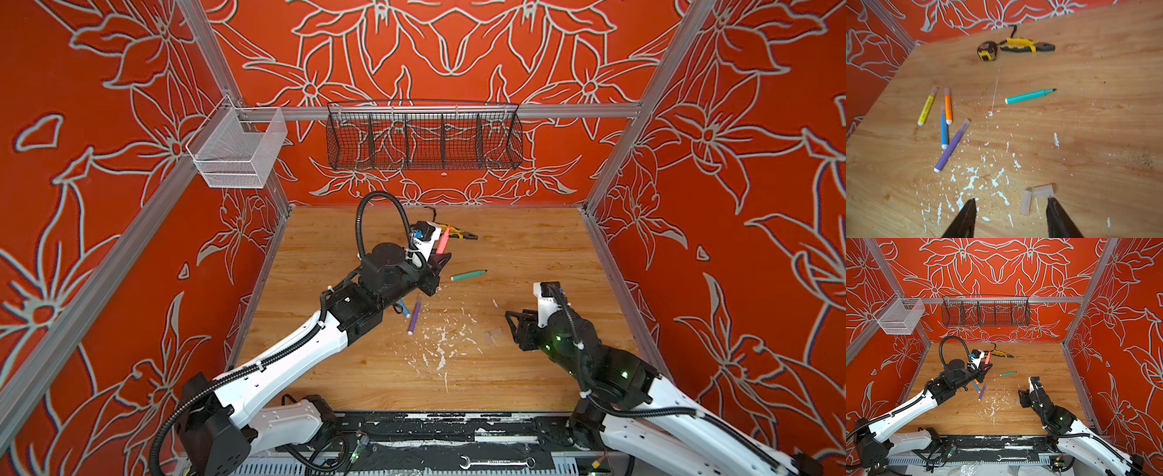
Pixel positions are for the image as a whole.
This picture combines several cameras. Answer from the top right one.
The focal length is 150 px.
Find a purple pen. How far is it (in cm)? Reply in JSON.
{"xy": [952, 145], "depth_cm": 36.6}
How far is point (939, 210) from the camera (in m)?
0.305
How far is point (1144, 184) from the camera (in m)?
0.223
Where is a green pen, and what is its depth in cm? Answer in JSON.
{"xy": [1029, 96], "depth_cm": 36.3}
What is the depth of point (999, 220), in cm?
26.3
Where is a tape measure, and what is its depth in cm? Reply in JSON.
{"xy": [986, 51], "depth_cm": 47.5}
